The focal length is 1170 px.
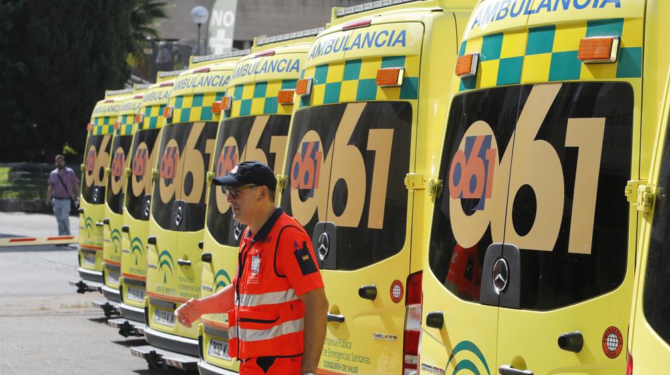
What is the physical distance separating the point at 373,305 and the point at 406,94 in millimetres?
1129

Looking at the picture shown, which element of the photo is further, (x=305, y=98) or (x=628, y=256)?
(x=305, y=98)

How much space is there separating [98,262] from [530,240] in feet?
35.1

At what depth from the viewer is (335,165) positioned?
6.59 meters

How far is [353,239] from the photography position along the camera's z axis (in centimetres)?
639

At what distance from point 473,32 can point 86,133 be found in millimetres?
34007

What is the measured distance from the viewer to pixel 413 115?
20.2 feet

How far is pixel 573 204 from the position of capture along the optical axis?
464cm

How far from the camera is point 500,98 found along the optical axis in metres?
5.04

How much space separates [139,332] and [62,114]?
88.0 ft

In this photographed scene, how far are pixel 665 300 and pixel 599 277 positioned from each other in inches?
36.4

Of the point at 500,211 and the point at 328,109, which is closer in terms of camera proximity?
the point at 500,211

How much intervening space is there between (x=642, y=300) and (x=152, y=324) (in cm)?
718

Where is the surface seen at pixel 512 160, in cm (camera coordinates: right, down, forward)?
(75, -11, 490)

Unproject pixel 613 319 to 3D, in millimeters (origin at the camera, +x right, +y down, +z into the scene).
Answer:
(1064, 505, 4468)

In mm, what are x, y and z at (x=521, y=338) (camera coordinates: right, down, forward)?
(756, 611, 4748)

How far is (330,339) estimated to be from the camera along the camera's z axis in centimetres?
653

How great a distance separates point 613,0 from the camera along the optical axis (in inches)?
184

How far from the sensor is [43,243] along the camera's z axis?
19.9m

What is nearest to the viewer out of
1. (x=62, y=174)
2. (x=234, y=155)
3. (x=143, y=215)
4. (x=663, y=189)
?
(x=663, y=189)

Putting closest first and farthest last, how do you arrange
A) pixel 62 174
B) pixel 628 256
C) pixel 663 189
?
pixel 663 189 < pixel 628 256 < pixel 62 174

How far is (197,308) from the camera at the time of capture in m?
5.31

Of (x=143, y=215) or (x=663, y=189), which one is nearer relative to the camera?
(x=663, y=189)
